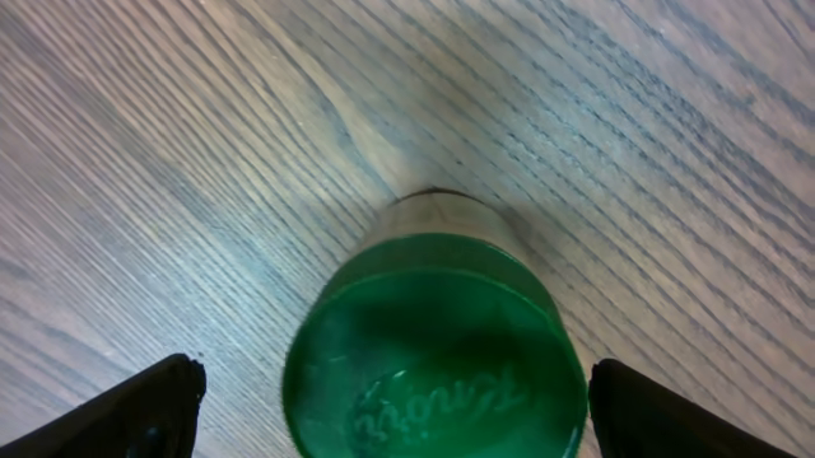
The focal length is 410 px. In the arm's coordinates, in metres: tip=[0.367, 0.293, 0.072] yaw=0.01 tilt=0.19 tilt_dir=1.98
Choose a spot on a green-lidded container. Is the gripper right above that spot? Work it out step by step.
Green-lidded container: pixel (433, 350)
Going straight down, the gripper lands at: (403, 378)
Error right in the image ≈ 0.007 m
Error up in the image ≈ 0.015 m
Image right, in the arm's axes = (cos(yaw), sin(yaw)) = (cos(0.01), sin(0.01)) = (1.000, 0.010)
Image up, in the arm's axes = (-sin(yaw), cos(yaw)) = (-0.010, 1.000)
Move = error right * image right + error up * image up = 0.007 * (1.000, 0.010) + 0.015 * (-0.010, 1.000) = (0.007, 0.015) m
New position = tip + move = (0.367, 0.293) + (0.007, 0.015) = (0.374, 0.308) m
Length of the move = sqrt(0.007^2 + 0.015^2) = 0.017 m
Lined up (within 0.02 m)? 0.017 < 0.02, so yes
